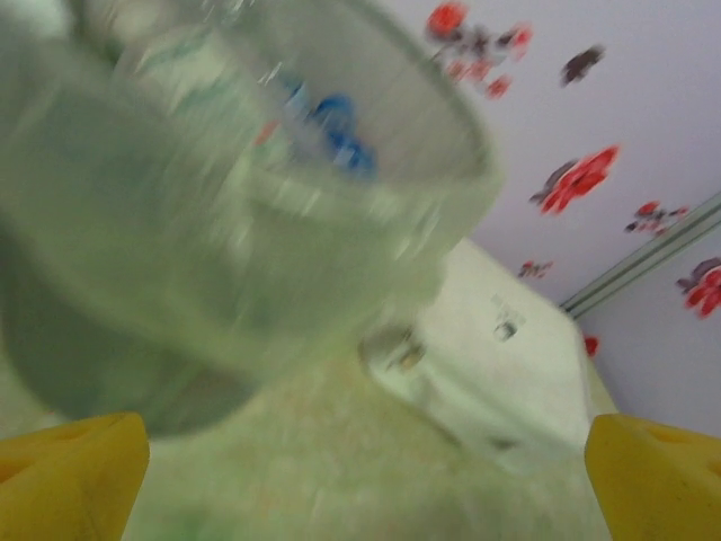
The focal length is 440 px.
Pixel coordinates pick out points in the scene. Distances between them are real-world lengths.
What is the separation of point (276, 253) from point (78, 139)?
0.211ft

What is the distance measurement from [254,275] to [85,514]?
3.57 inches

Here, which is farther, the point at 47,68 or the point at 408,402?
the point at 408,402

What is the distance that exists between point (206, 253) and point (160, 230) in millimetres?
16

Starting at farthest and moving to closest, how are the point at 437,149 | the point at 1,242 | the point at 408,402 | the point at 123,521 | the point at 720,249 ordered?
the point at 720,249, the point at 408,402, the point at 437,149, the point at 1,242, the point at 123,521

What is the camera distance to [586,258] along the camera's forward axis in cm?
74.4

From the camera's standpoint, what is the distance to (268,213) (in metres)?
0.130

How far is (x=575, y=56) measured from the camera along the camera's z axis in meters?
0.436

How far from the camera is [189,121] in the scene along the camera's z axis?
17.2 cm

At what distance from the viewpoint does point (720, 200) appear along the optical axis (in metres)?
0.676

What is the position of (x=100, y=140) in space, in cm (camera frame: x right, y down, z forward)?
(-7.2, -3.6, 12.1)

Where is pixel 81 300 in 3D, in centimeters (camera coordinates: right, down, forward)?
(-11.8, 1.3, 18.6)

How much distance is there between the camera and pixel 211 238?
0.138 meters

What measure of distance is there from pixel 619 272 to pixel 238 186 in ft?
2.710

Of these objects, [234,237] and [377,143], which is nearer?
[234,237]

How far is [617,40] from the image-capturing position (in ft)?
1.418

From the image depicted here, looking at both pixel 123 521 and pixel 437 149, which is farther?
pixel 437 149

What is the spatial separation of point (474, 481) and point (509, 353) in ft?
0.463

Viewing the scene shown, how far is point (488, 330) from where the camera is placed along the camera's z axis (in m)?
0.486

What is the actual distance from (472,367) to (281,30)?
33.8 cm

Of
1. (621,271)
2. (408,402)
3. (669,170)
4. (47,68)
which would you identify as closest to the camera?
(47,68)

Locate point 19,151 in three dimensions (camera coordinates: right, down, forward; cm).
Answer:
(-10.5, -3.6, 13.5)

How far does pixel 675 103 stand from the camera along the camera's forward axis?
20.20 inches
